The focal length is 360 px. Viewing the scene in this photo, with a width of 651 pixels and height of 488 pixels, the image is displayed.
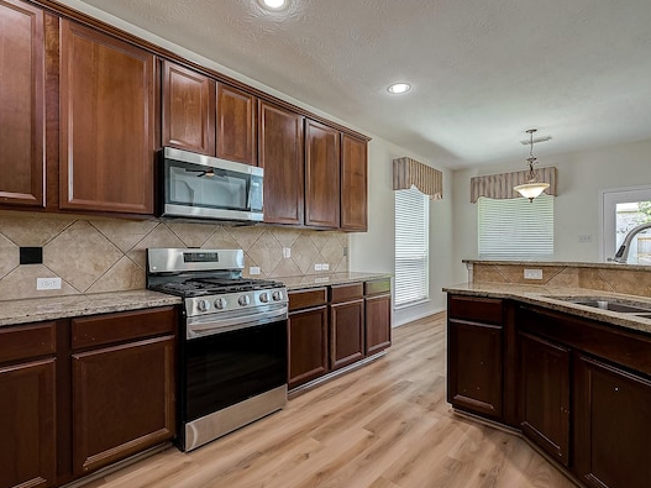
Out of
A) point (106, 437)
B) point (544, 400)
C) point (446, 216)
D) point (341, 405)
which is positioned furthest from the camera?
point (446, 216)

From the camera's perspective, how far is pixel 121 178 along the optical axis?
2075mm

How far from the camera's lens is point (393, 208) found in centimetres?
523

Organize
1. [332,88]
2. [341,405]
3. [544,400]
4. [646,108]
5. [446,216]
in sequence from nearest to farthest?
[544,400] < [341,405] < [332,88] < [646,108] < [446,216]

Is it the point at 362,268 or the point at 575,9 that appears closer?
the point at 575,9

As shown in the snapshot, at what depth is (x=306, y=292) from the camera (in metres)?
3.00

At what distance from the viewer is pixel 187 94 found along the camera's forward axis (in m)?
2.41

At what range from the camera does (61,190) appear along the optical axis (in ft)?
6.00

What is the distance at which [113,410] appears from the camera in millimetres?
1813

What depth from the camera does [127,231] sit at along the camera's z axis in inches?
94.4

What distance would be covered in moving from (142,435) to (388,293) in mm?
2782

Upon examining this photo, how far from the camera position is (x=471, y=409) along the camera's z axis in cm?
260

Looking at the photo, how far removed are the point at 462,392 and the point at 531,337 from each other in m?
0.69

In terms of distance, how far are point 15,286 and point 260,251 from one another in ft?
5.93

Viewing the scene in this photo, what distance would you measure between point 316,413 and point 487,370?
4.11 ft

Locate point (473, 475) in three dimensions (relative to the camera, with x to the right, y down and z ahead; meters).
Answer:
(0.81, 1.28, 2.01)

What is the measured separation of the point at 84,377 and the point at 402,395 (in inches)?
92.3

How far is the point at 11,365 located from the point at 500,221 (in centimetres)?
672

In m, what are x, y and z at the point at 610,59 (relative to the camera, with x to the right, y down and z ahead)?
(2.24, -1.45, 3.01)

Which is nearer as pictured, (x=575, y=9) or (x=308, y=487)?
(x=308, y=487)

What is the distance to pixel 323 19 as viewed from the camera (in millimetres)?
2340

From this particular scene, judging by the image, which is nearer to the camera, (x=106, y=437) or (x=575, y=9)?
(x=106, y=437)

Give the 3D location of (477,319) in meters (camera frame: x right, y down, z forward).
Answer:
(1.05, 0.53, 2.56)
